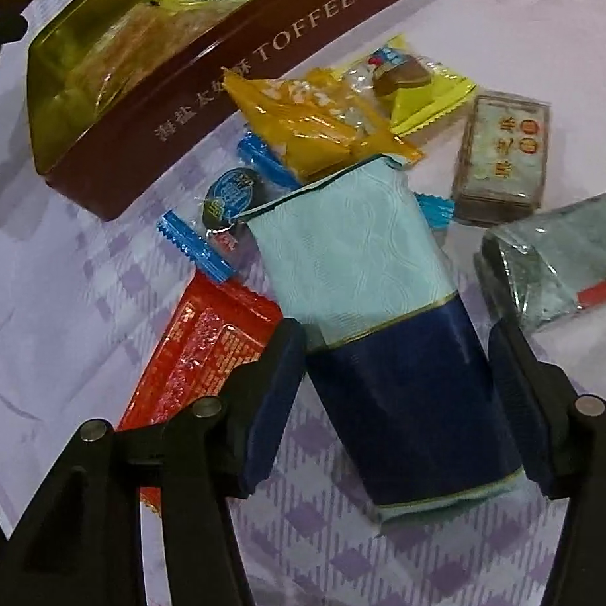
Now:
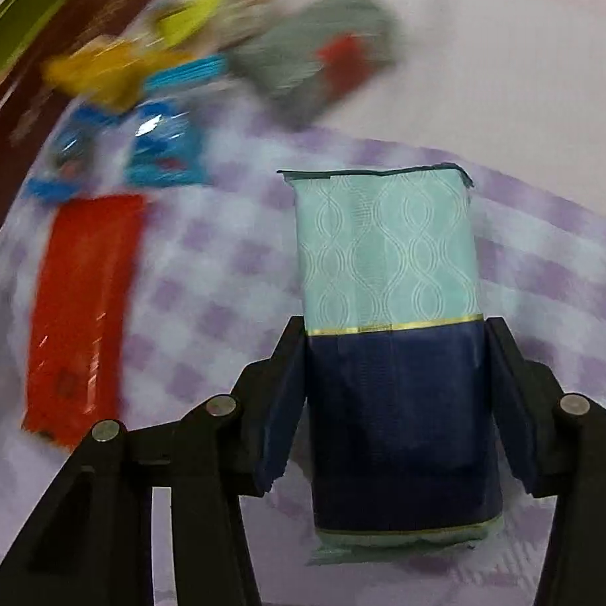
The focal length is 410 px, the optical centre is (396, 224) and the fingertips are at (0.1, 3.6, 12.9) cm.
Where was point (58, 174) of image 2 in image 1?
[209, 235]
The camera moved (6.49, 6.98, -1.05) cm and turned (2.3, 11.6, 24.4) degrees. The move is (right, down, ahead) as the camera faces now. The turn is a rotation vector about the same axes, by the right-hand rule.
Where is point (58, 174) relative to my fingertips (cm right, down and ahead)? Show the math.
Match in image 1: (209, 235)
Lens distortion: too large to triangulate
Estimated depth ≈ 14.6 cm
Right of the camera ≈ -16.2 cm
Down from the camera ≈ -2.4 cm
Offset = (right, down, depth) − fingertips = (-16.2, -2.4, 14.6) − (0.1, 3.6, 12.9) = (-16.3, -6.0, 1.7) cm
Between the fingers? no
